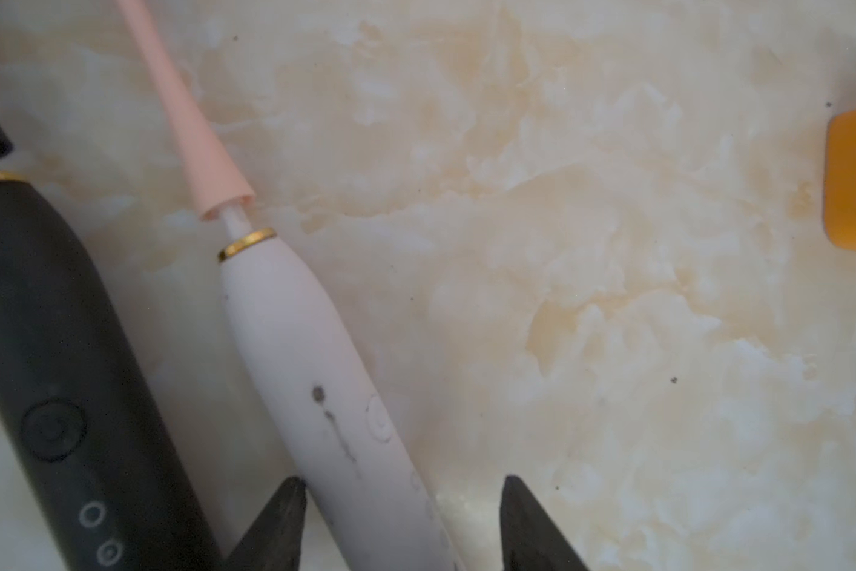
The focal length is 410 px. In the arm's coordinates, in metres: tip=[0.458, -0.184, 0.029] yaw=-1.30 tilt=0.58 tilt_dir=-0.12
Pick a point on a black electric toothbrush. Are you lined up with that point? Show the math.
Black electric toothbrush: at (36, 345)
Where the gripper would land: (404, 501)
Gap right in the picture ≈ -0.074 m
Gap up in the picture ≈ 0.036 m
Picture right, in the arm's axes = (cos(yaw), sin(yaw)) = (cos(-1.30), sin(-1.30)) = (0.267, -0.964)
Picture up, in the arm's axes = (-sin(yaw), cos(yaw)) = (0.964, 0.267)
Move = gap right * picture right + gap up * picture up = -0.074 * (0.267, -0.964) + 0.036 * (0.964, 0.267) = (0.015, 0.081) m
New position = tip + move = (0.458, -0.184) + (0.015, 0.081) = (0.473, -0.103) m
Distance to move = sqrt(0.015^2 + 0.081^2) = 0.082 m
Lined up (within 0.02 m)? 0.082 >= 0.02, so no
